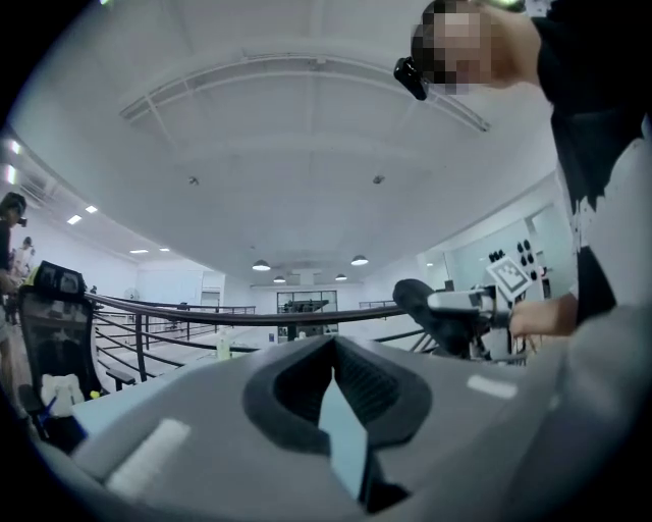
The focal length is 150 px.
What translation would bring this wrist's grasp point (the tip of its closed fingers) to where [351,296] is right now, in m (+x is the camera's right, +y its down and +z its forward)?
(1.262, 1.958, 8.346)

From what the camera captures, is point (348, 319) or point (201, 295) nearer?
point (348, 319)

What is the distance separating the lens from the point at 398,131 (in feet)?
6.656

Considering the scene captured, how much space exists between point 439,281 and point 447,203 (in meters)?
2.940

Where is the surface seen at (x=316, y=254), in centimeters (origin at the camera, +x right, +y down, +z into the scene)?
(-61.9, -29.0, 724.2)

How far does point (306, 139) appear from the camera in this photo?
2202 mm

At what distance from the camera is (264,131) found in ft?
6.370

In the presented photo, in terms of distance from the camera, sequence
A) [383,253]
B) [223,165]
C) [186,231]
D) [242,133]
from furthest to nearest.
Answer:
1. [383,253]
2. [186,231]
3. [223,165]
4. [242,133]

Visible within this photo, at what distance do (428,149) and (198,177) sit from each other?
4.768 m

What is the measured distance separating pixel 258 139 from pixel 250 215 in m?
2.446

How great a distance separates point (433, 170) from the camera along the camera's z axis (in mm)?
2786

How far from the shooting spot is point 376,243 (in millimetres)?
6086

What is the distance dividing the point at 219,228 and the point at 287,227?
2162mm

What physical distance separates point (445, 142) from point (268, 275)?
335.85 inches

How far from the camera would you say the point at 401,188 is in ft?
11.215

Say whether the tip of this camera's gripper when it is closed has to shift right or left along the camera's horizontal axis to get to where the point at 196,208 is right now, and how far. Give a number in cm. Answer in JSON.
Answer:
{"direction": "left", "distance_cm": 324.0}

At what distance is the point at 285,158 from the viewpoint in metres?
2.555

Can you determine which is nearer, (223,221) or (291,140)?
(291,140)

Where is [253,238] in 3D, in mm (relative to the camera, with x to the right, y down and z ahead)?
(-2820, -831, 5316)

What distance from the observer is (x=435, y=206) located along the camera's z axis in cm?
308.2

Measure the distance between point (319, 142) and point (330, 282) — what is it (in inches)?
279.58

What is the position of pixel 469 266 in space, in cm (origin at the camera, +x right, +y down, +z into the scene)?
(435.8, 19.2, 382.1)

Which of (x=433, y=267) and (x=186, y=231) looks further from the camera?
(x=433, y=267)

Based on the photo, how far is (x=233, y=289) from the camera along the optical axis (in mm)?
5990

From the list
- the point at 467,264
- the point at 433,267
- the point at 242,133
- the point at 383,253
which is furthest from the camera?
the point at 383,253

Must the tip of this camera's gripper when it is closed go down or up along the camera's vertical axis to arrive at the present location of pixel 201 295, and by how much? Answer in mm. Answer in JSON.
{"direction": "down", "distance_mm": 1284}

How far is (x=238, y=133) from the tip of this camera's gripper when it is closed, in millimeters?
3151
